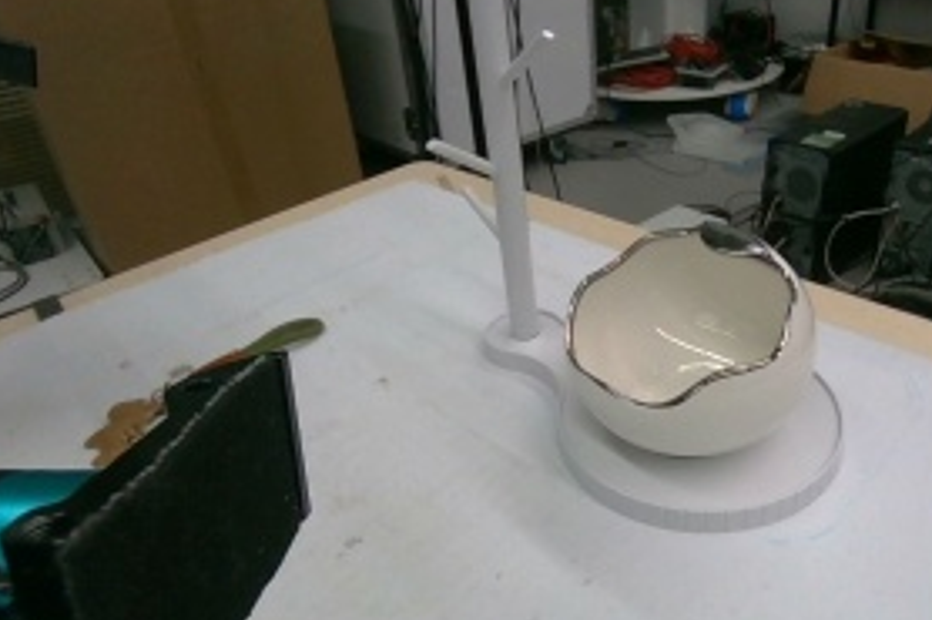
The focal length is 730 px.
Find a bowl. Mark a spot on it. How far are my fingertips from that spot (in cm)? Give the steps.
Where the fingertips would meet: at (622, 404), depth ≈ 11.2 cm
Bowl: at (692, 313), depth ≈ 42.3 cm
Ahead = object depth - fingertip depth = 42.3 - 11.2 = 31.1 cm
Right of the fingertips ≈ 6.5 cm
Down from the fingertips ≈ -3.0 cm
Distance = √(ahead² + right² + down²) = √(31.1² + 6.5² + (-3.0)²) = 31.9 cm
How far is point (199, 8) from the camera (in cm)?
181.8
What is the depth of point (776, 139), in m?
1.801
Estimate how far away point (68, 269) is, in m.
2.509
